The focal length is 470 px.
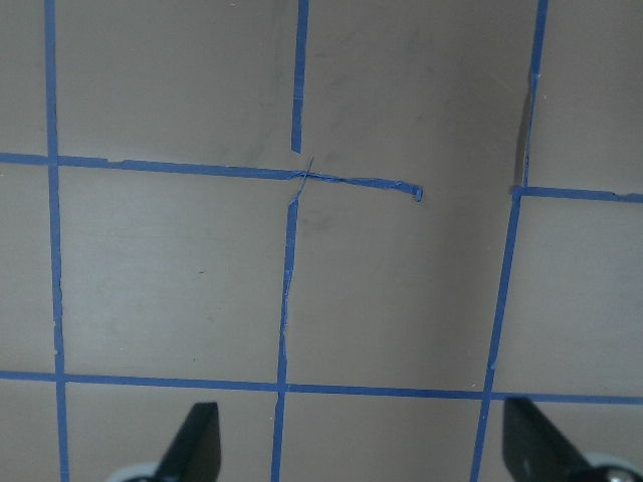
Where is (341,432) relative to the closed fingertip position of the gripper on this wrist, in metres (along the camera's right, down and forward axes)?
(0.009, 0.164, 0.384)

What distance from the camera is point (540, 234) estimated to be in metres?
0.508

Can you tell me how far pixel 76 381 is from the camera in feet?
1.706

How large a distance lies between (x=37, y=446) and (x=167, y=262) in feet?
0.887

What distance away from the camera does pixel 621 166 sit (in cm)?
49.7

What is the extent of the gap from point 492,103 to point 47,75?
0.446 meters

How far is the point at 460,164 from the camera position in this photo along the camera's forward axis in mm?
490

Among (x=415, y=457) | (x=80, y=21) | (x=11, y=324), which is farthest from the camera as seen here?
(x=415, y=457)

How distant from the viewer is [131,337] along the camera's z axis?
0.512m

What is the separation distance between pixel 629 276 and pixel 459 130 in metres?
0.258

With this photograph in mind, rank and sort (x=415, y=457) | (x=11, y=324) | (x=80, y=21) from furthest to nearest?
(x=415, y=457) > (x=11, y=324) > (x=80, y=21)

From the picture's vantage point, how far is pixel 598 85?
1.573 ft

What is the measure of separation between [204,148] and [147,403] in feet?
0.965

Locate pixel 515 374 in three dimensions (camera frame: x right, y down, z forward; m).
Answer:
(0.223, 0.152, 0.539)

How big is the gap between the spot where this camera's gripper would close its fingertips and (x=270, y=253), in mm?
349

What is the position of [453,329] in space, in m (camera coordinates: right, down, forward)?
(0.147, 0.099, 0.525)

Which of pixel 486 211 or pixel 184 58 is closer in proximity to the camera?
pixel 184 58

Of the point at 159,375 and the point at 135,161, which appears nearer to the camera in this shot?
the point at 135,161

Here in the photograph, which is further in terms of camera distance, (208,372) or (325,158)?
(208,372)

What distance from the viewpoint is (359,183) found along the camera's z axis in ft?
1.604

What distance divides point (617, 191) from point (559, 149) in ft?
0.270

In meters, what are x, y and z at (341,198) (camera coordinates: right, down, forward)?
(0.019, -0.047, 0.491)

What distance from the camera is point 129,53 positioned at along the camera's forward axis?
1.493 feet

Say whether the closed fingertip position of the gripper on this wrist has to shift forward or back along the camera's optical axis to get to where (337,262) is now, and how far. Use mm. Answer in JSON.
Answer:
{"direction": "forward", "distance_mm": 344}

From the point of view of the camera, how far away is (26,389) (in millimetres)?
519

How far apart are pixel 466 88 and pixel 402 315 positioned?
24.9 cm

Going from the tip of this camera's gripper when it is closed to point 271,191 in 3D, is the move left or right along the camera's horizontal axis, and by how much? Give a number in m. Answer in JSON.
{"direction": "left", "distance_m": 0.066}
